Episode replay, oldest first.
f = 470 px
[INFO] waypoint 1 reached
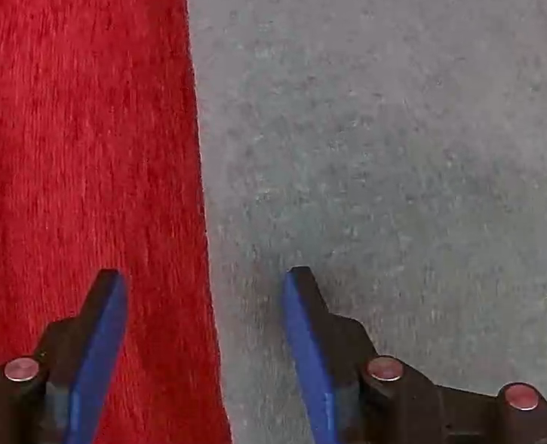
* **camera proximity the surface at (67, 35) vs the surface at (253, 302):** The surface at (253, 302).
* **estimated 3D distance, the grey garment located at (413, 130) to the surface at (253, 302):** 6.6 cm.
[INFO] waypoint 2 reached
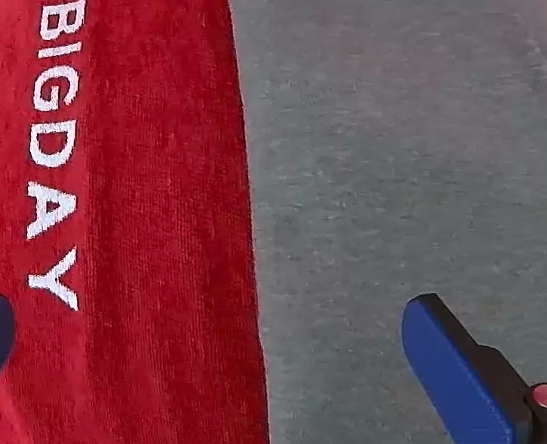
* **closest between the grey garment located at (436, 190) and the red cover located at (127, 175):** The grey garment.
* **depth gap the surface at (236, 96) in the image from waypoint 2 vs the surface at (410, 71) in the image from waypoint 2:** 4.1 cm.
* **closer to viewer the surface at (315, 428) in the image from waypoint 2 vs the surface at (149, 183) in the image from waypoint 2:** The surface at (315, 428) in the image from waypoint 2.
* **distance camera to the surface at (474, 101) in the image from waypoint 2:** 18.6 cm.
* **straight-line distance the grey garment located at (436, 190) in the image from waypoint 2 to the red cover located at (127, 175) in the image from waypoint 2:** 14.8 cm.
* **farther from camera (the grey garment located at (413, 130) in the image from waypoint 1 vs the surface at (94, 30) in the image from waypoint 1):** The surface at (94, 30) in the image from waypoint 1.
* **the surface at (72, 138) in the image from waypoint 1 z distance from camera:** 15.4 cm.
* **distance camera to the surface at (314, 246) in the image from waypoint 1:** 12.3 cm.
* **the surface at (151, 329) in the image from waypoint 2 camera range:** 21.8 cm.
